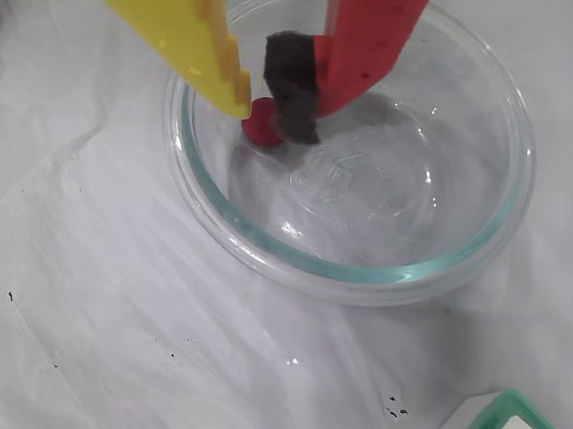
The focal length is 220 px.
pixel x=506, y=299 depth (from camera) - 0.14 m
